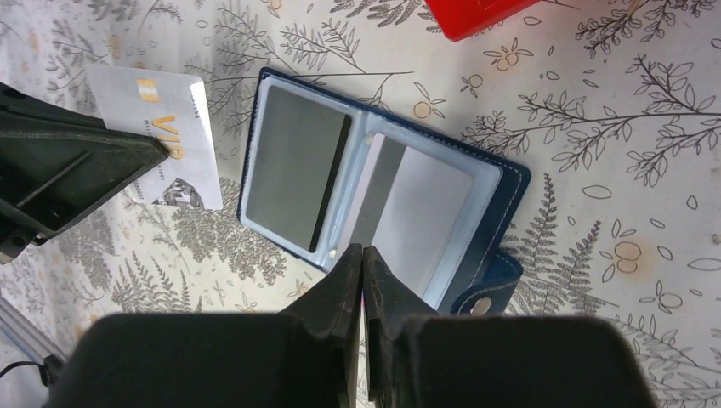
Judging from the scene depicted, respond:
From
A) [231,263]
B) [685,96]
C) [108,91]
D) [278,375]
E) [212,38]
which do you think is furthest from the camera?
[231,263]

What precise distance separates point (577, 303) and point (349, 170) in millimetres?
124

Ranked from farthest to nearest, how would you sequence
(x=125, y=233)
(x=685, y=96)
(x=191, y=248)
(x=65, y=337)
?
(x=65, y=337) > (x=125, y=233) > (x=191, y=248) > (x=685, y=96)

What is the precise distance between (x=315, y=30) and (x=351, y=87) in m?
0.038

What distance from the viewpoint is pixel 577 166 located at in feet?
0.494

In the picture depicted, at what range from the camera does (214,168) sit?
0.206 m

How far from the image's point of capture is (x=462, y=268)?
17.5cm

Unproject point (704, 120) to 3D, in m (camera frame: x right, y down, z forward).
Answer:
(0.120, -0.031, 0.129)

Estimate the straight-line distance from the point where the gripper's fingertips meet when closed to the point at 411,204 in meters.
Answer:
0.043

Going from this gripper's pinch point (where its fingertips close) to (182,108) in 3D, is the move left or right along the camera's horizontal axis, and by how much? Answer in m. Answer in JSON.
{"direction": "left", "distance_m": 0.090}

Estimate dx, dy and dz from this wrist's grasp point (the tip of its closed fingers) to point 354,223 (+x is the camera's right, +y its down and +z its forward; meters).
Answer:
(-0.005, -0.010, 0.051)

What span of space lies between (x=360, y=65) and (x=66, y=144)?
0.511ft

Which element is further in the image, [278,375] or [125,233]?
[125,233]

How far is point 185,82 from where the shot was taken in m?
0.174

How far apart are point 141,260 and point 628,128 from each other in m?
0.376

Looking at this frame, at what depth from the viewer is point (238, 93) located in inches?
9.24

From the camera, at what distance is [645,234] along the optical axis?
0.144 metres

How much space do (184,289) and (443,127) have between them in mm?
261

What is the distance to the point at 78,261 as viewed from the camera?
410mm

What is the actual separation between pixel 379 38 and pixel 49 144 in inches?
6.91

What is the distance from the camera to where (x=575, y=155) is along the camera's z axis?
5.91 inches

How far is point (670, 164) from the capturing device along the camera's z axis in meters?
0.136

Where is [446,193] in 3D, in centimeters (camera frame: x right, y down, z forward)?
(3.8, -0.7, 16.9)

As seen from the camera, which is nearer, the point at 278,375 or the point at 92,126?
the point at 278,375

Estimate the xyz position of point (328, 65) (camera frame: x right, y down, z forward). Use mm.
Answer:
(-19, -77, 198)

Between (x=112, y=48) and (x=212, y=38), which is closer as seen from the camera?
(x=212, y=38)

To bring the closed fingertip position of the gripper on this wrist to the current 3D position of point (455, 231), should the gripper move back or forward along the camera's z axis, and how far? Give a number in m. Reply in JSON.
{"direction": "forward", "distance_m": 0.021}
